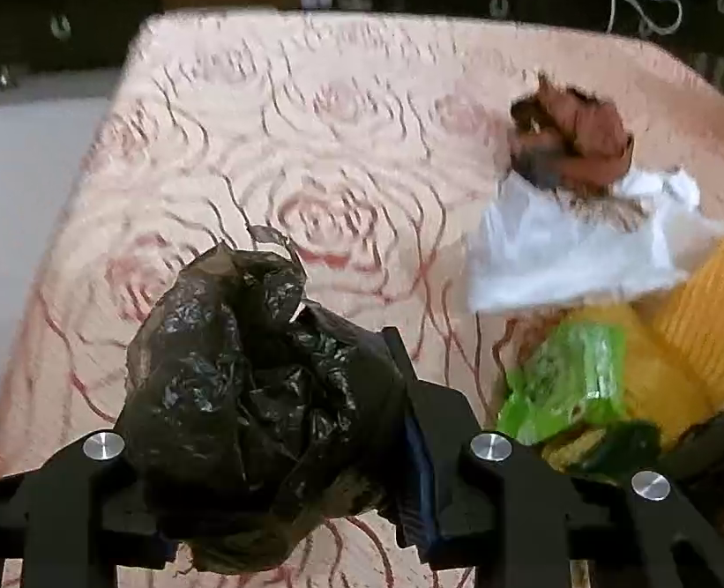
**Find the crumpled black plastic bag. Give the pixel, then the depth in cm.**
(249, 386), 9.0 cm

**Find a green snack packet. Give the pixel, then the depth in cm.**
(566, 386), 20.1 cm

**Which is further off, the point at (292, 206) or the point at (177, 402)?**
point at (292, 206)

